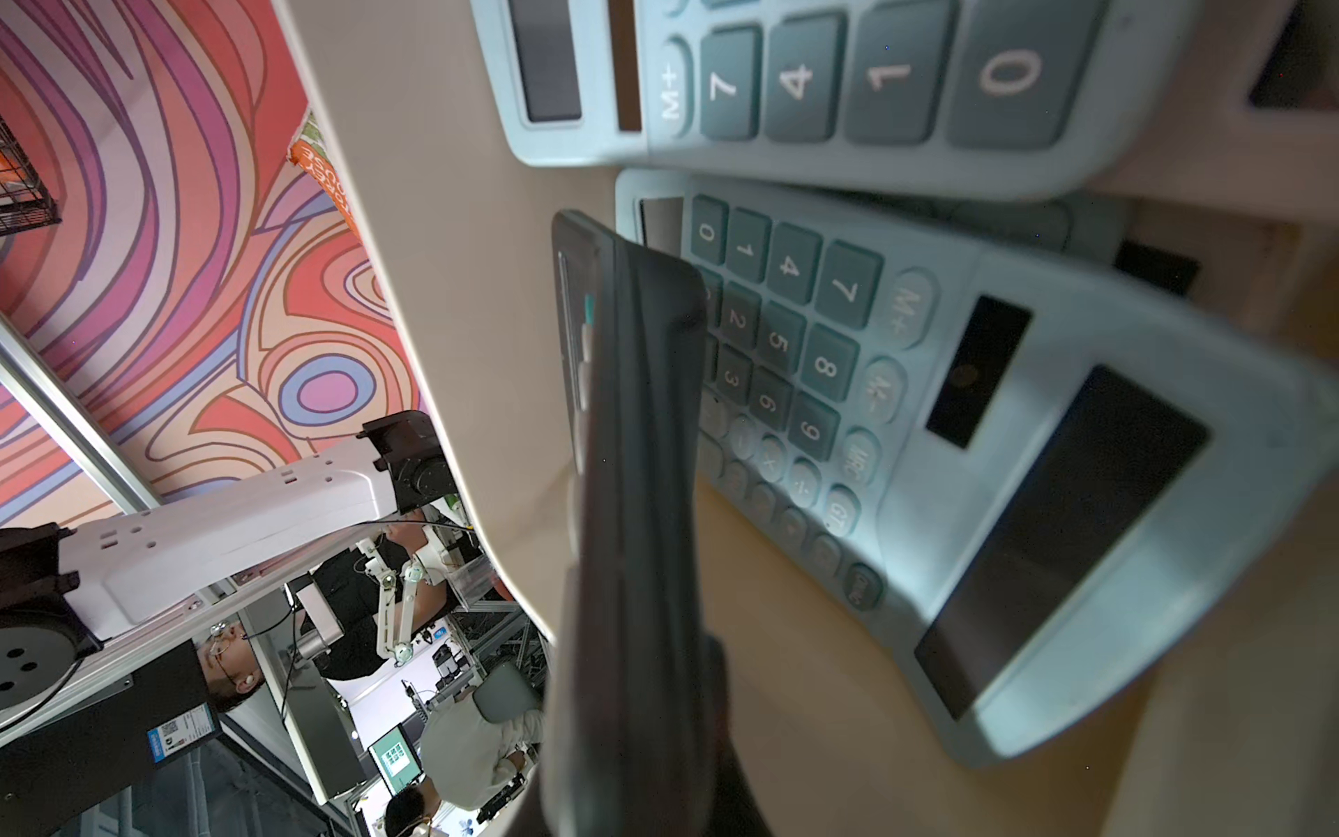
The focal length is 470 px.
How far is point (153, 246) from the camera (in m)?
0.50
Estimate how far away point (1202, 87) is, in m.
0.06
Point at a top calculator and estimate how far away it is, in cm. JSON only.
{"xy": [913, 97], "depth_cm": 8.0}
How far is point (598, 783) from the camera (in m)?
0.04
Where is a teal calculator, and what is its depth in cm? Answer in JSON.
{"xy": [1020, 451], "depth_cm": 9.7}
